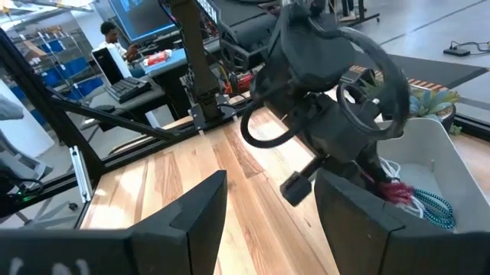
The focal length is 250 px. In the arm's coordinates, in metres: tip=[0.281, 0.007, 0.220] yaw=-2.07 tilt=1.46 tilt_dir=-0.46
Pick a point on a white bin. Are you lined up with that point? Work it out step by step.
White bin: at (429, 165)
Spot straight below the gripper: below the image
Error right in the image ≈ 0.202 m
Error up in the image ≈ 0.227 m
Image right, in the arm's axes = (cos(yaw), sin(yaw)) = (cos(-2.07), sin(-2.07)) = (-0.479, -0.878)
Image up, in the arm's axes = (-sin(yaw), cos(yaw)) = (0.878, -0.479)
Move = error right × image right + error up × image up = 0.202 × (-0.479, -0.878) + 0.227 × (0.878, -0.479) = (0.103, -0.286) m
Goal = tip + move = (0.281, 0.007) + (0.103, -0.286) = (0.384, -0.279) m
Length of the move = √(0.103² + (-0.286)²) = 0.304 m
Lined up (within 0.02 m)? 0.304 ≥ 0.02, so no
